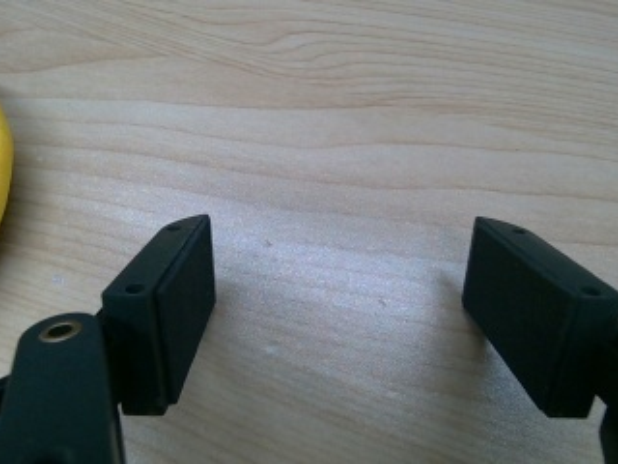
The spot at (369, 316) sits 0.107 m from the camera.
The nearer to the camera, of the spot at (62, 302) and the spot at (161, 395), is the spot at (161, 395).
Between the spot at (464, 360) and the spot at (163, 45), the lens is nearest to the spot at (464, 360).
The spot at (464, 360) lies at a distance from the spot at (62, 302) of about 0.102 m.
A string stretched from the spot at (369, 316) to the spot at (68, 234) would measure 0.085 m.
